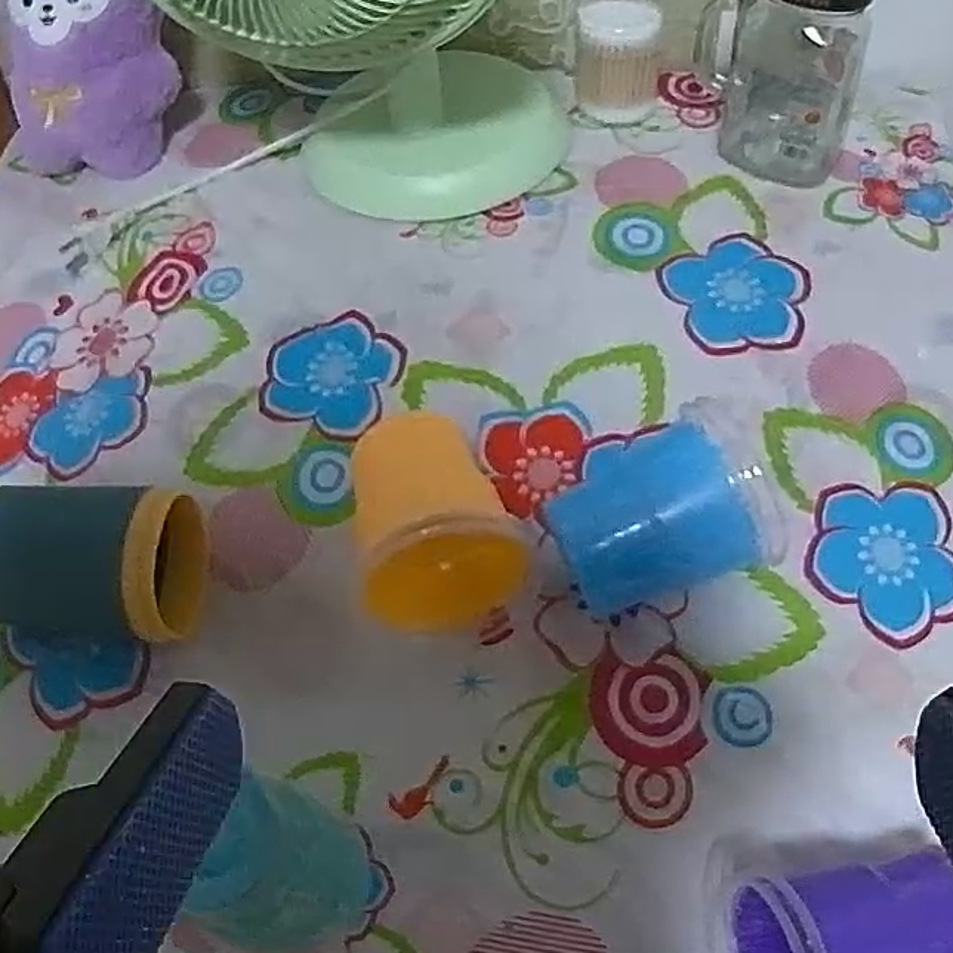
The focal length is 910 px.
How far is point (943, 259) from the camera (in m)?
0.517
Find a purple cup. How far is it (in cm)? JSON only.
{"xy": [833, 952], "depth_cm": 23.7}
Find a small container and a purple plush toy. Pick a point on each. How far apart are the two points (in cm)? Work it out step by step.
Small container: at (685, 505), depth ≈ 34.5 cm
Purple plush toy: at (93, 85), depth ≈ 50.7 cm
Difference across the image ≈ 44.4 cm
Depth difference = 50.7 − 34.5 = 16.2 cm
Total distance = √(difference across the image² + depth difference²) = √(44.4² + 16.2²) = 47.3 cm
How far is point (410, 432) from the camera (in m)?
0.373
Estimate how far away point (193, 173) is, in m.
0.564
